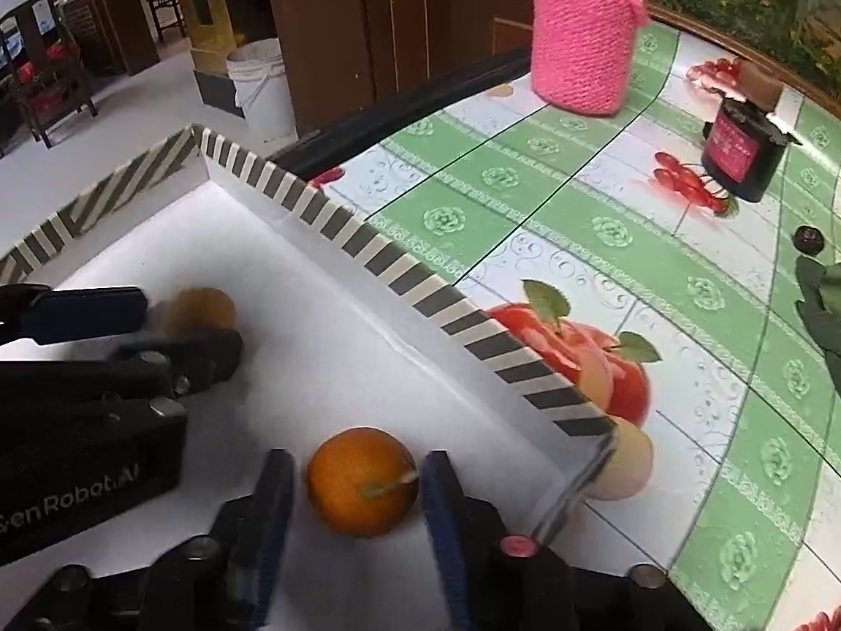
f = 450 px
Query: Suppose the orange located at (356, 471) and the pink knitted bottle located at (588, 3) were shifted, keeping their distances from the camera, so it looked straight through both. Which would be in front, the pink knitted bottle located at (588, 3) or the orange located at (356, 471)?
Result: the orange
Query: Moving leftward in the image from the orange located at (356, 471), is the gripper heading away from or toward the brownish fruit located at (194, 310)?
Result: toward
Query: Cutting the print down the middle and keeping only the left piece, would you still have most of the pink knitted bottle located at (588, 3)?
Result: no
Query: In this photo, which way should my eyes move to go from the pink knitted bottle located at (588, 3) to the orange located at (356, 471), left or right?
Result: left
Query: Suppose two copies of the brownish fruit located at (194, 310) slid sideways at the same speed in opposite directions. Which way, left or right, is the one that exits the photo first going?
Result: left
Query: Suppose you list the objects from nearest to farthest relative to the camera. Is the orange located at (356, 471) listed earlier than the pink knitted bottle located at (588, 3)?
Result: yes
